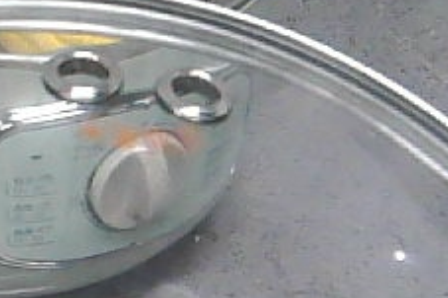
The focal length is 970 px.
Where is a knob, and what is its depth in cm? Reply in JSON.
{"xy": [141, 176], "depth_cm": 33.5}
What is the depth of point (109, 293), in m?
0.417
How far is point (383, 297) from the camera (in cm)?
43.3
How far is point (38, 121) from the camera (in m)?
0.314
